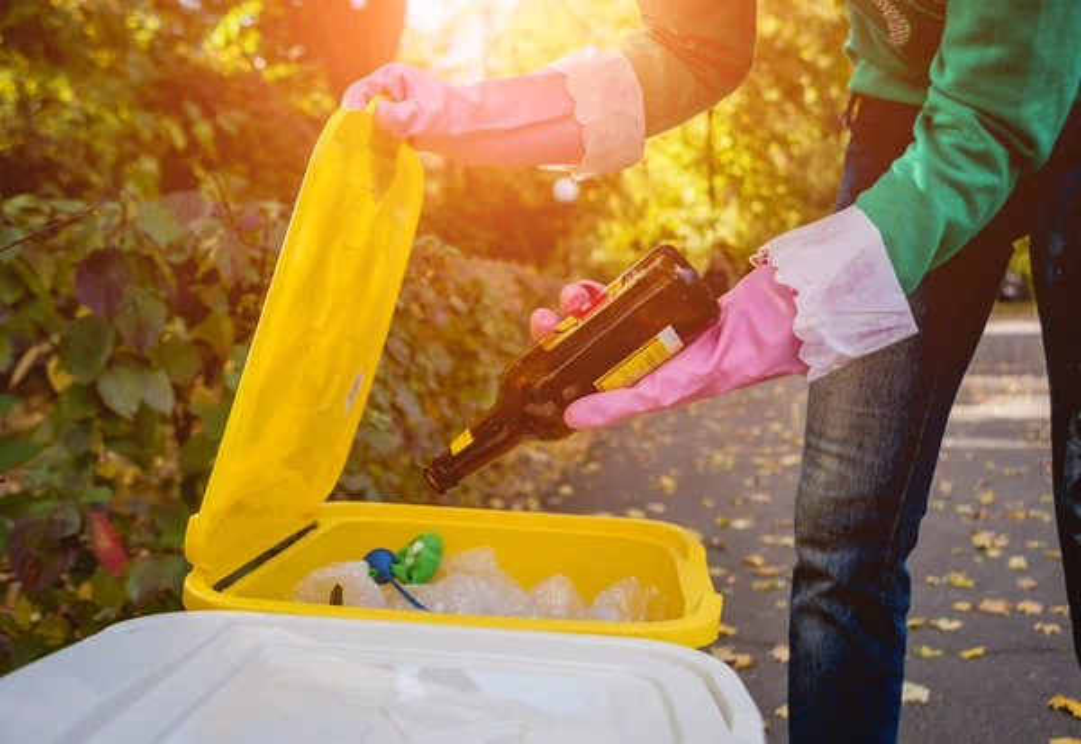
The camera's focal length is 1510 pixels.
Question: What does the brown glass bottle at x=586, y=361 measure lengthwise?
(A) 26.2 centimetres
(B) 58.5 centimetres
(C) 39.1 centimetres
(D) 17.5 centimetres
Answer: A

Question: Do you know how wide the brown glass bottle at x=586, y=361 is?
(A) 6.2 centimetres
(B) 4.0 centimetres
Answer: A

Question: Tell me how wide the blue plastic object is.
Answer: 2.7 centimetres.

